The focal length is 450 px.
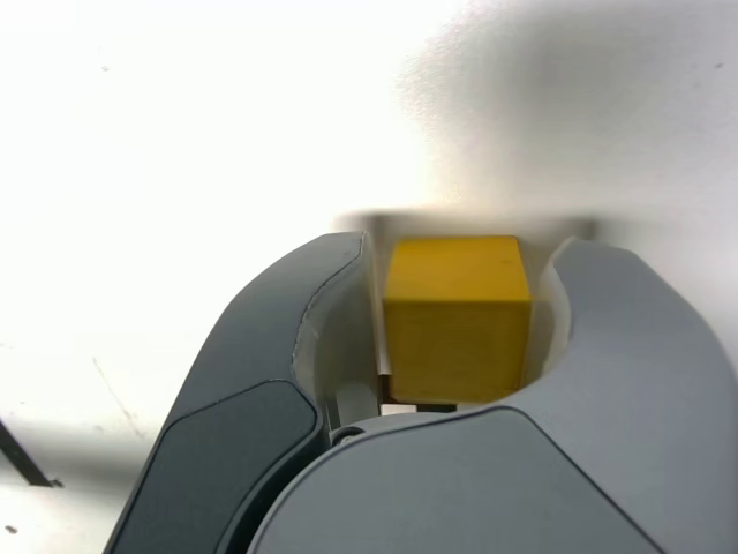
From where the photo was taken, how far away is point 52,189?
0.173m

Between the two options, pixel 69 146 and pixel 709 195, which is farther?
pixel 69 146

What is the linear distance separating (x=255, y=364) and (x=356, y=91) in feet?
0.304

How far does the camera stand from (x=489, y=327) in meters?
0.120

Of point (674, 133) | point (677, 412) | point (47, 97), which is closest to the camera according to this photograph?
point (677, 412)

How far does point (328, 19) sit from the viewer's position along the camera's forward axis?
0.416ft

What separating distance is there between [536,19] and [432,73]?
3.0 centimetres

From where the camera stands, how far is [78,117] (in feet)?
0.510

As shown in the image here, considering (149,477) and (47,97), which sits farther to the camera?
(47,97)

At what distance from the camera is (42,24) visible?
0.462 feet

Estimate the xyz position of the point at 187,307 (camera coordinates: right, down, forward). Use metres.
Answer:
(-0.077, 0.013, 0.193)

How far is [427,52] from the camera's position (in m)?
0.127

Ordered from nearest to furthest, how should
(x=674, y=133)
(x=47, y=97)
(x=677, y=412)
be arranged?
(x=677, y=412) → (x=674, y=133) → (x=47, y=97)

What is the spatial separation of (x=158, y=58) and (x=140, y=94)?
1.4 centimetres

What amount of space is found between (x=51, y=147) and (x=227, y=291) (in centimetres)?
8.2

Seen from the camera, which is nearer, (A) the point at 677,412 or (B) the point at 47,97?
(A) the point at 677,412

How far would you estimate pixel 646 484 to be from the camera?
2.06 inches

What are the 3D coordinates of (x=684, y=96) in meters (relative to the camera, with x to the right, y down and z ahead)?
(0.087, -0.049, 0.122)

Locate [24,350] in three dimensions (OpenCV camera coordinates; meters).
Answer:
(-0.174, 0.037, 0.228)

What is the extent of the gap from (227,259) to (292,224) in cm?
3.3

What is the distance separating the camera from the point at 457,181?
145mm

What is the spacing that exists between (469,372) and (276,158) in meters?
0.093

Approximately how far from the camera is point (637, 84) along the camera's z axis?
0.401 ft
